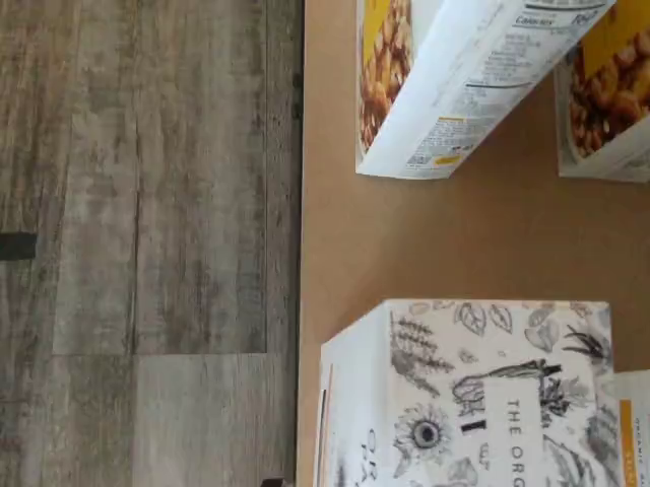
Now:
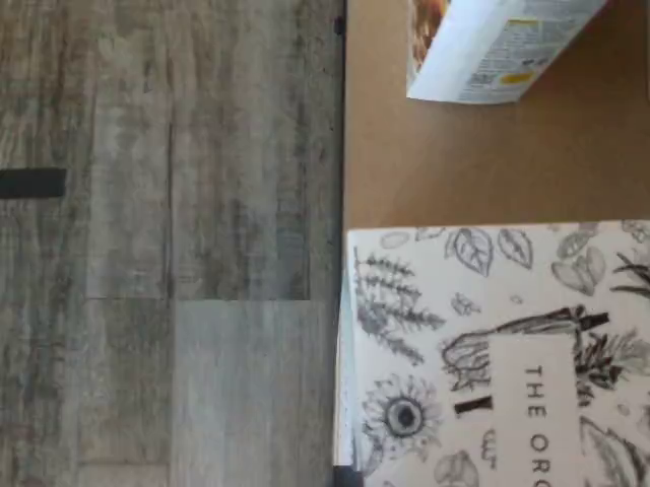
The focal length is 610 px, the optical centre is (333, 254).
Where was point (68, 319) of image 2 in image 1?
[34, 375]
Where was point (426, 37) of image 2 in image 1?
[372, 126]
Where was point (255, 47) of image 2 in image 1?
[218, 125]
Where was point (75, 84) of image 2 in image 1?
[49, 155]
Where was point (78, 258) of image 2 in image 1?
[46, 316]
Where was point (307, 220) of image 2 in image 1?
[264, 280]
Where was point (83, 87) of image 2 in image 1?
[56, 157]
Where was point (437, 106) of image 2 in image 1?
[382, 180]
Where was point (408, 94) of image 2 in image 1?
[357, 170]
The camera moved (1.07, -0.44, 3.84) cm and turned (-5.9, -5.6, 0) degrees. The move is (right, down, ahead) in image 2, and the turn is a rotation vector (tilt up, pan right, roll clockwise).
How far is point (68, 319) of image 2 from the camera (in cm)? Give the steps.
Same point in image 1: (34, 375)
Lens distortion: small
With the camera's turn undone = (34, 375) rotated by (5.9, 5.6, 0) degrees = (108, 307)
Disparity in x = 108 - 68 = 40 px
Pixels from centre = 108 - 333 = -225 px
Depth = (focal length * move right - pixels from centre * move ahead) / disparity = (610 * 1.07 - (-225) * 3.84) / 40 = (652.7 - (-864)) / 40 = 1516.7 / 40 = 37.9 cm
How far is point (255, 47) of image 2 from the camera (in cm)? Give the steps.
Same point in image 1: (218, 125)
Lens distortion: small
With the camera's turn undone = (218, 125) rotated by (5.9, 5.6, 0) degrees = (277, 60)
Disparity in x = 277 - 255 = 22 px
Pixels from centre = 277 - 333 = -56 px
Depth = (focal length * move right - pixels from centre * move ahead) / disparity = (610 * 1.07 - (-56) * 3.84) / 22 = (652.7 - (-215.04)) / 22 = 867.74 / 22 = 39.4 cm
